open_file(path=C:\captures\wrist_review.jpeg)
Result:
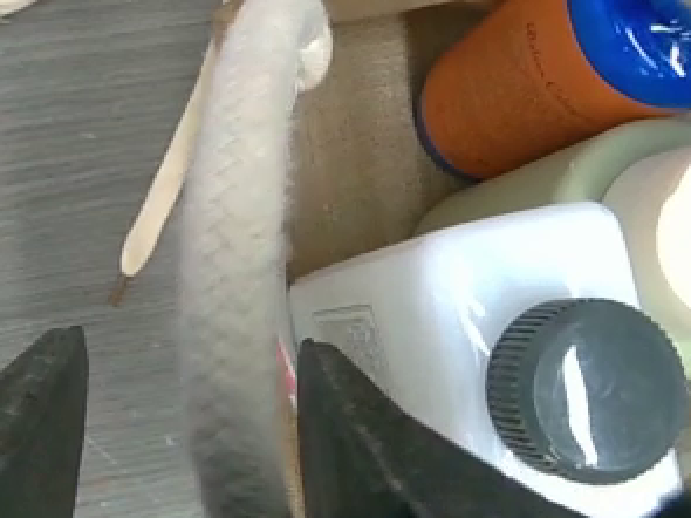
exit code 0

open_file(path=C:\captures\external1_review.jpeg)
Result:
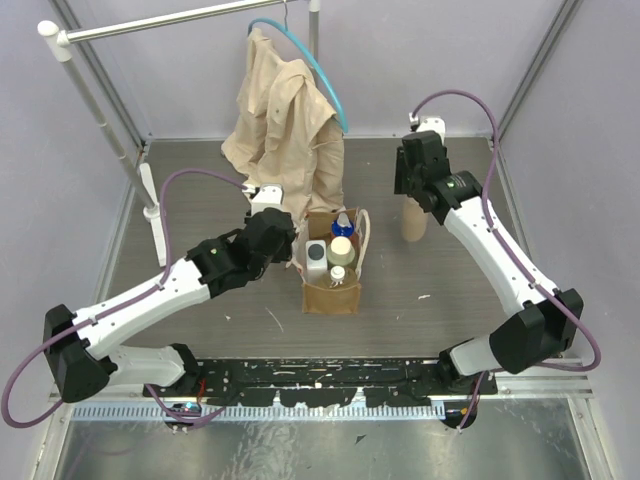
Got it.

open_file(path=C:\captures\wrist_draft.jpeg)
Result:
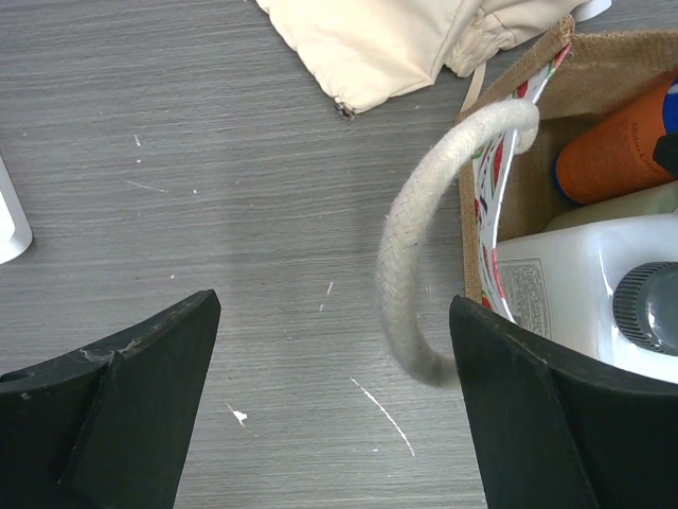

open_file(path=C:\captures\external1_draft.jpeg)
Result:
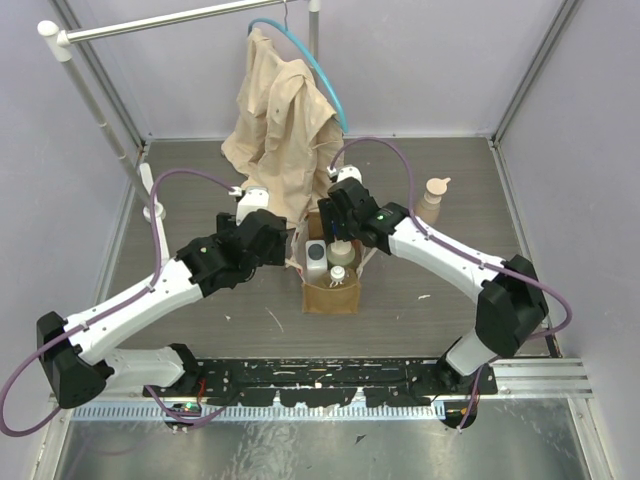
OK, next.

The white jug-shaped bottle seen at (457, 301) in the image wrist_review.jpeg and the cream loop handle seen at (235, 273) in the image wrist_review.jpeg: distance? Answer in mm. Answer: 87
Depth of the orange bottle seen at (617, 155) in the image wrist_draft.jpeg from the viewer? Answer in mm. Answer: 242
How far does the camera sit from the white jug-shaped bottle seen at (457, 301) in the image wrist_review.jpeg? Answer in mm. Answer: 194
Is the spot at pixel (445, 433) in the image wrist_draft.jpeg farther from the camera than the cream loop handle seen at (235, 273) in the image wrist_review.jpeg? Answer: yes
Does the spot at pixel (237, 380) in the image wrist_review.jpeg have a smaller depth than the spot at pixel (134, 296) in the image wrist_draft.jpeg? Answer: yes
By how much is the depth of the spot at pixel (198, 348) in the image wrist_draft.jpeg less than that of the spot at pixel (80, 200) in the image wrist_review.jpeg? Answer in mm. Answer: 202
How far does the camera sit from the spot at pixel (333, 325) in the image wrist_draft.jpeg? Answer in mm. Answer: 335
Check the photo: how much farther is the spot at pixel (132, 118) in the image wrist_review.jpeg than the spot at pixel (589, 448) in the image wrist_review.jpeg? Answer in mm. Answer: 162
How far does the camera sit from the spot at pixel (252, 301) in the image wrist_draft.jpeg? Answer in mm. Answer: 339
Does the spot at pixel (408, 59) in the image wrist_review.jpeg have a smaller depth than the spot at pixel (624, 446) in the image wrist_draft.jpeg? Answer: no
